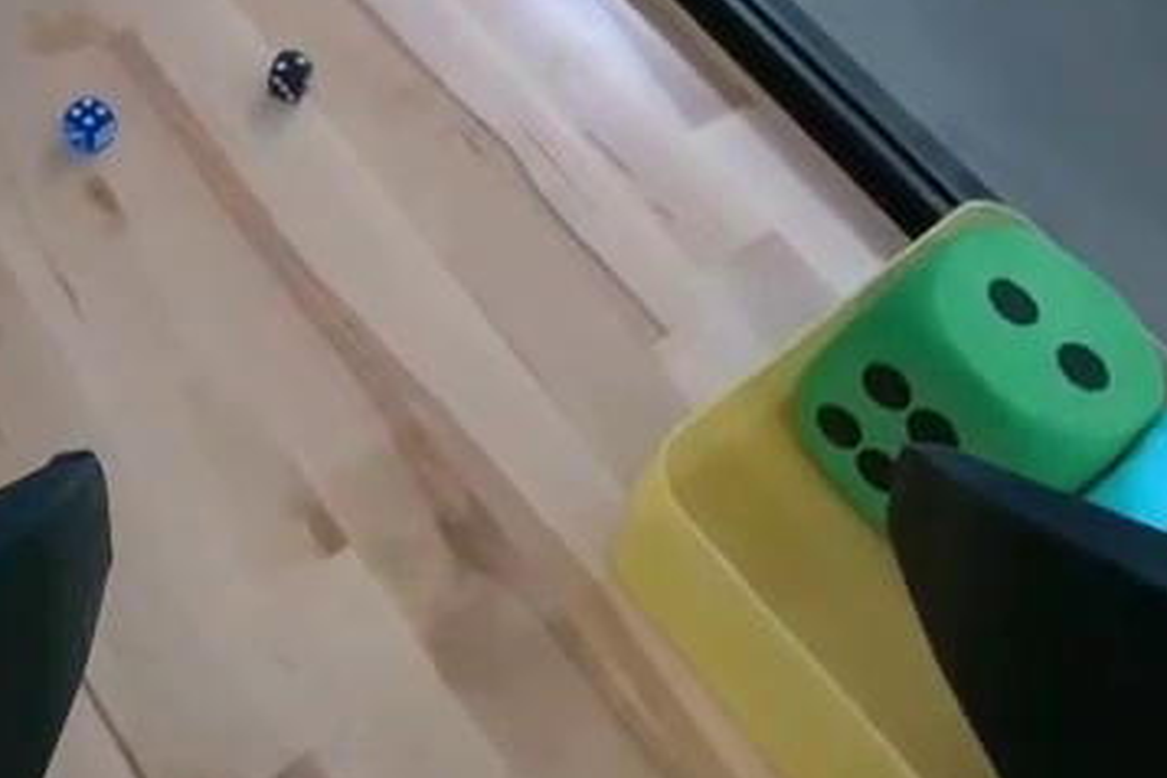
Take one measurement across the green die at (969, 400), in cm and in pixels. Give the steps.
Physical span ~ 10.4 cm
Edge pixels: (858, 505), (1099, 280)
Apparent span = sqrt((1099 - 858)**2 + (505 - 280)**2) = 330 px
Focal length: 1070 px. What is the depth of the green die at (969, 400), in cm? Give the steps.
Distance from the camera = focal length * physical span / apparent span = 1070 * 10.4 / 330 = 33.7 cm
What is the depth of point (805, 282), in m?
0.421
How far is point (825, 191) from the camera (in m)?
0.447
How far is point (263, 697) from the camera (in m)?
0.304
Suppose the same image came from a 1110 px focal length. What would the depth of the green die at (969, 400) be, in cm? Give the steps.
Distance from the camera = focal length * physical span / apparent span = 1110 * 10.4 / 330 = 35.0 cm
